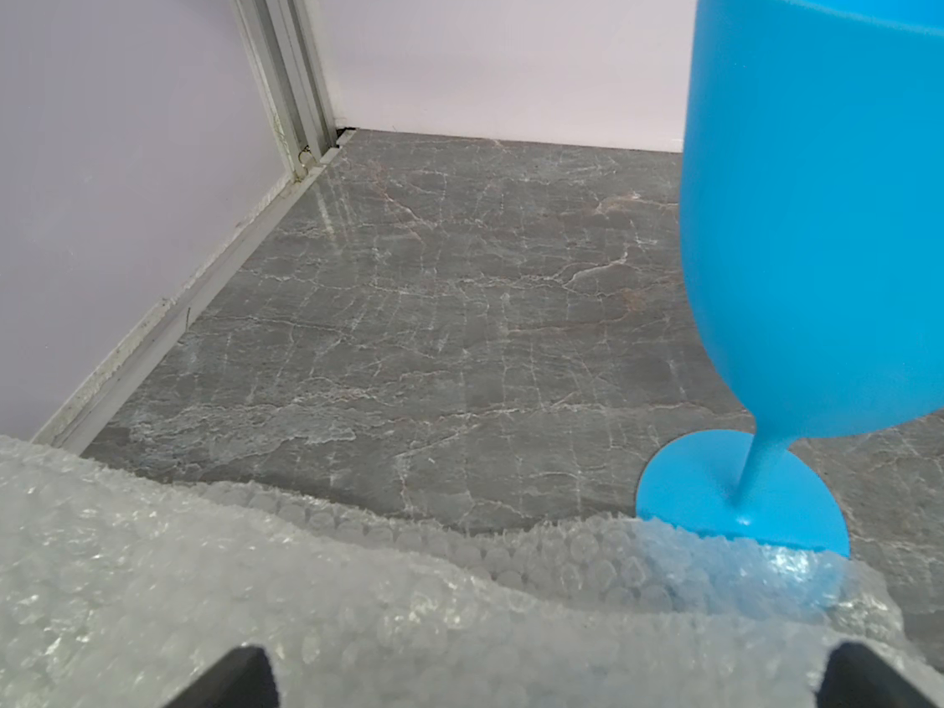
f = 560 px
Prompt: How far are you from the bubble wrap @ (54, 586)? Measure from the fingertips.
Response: around 176 mm

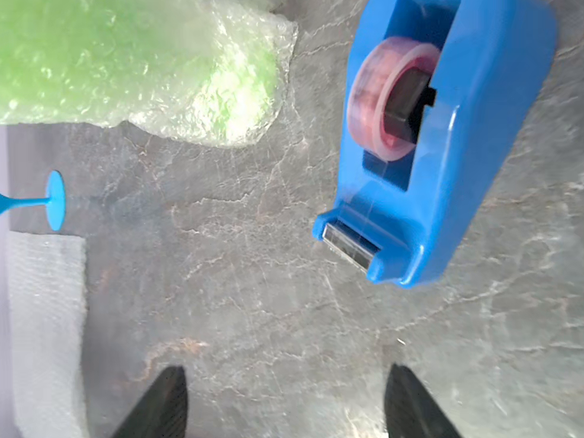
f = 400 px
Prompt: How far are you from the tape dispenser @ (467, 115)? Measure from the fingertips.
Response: around 95 mm

